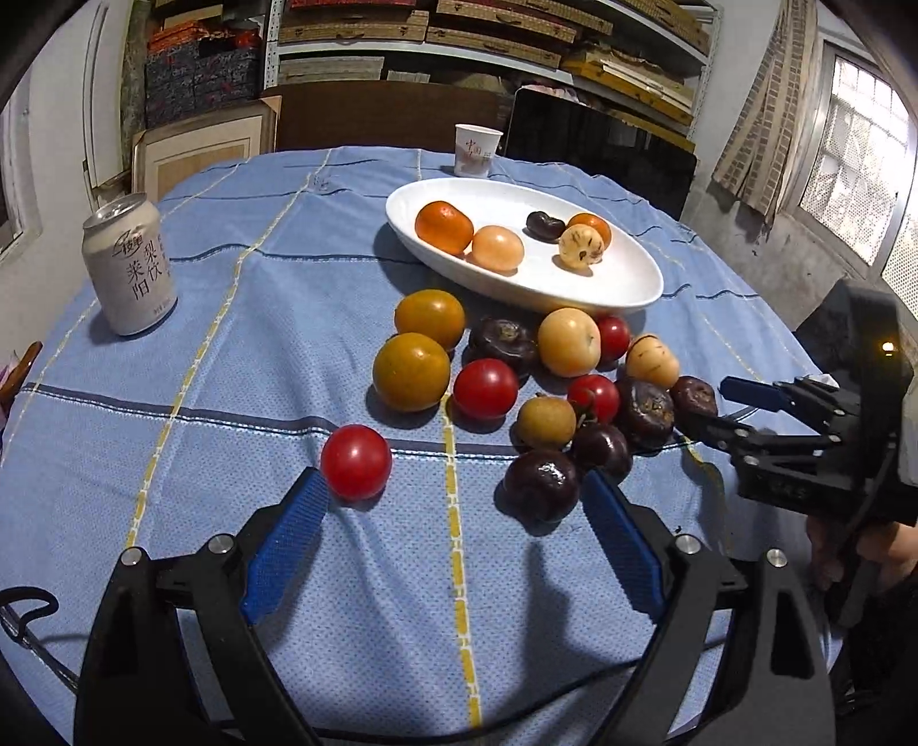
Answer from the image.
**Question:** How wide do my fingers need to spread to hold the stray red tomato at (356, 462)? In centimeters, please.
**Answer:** 2.8 cm

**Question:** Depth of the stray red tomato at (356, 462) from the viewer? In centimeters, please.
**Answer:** 12.6 cm

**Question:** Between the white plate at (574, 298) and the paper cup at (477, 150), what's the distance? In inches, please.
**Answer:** 14.9 in

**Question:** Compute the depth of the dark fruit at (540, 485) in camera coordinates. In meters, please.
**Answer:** 0.133 m

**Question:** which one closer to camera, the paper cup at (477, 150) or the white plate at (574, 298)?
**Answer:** the white plate

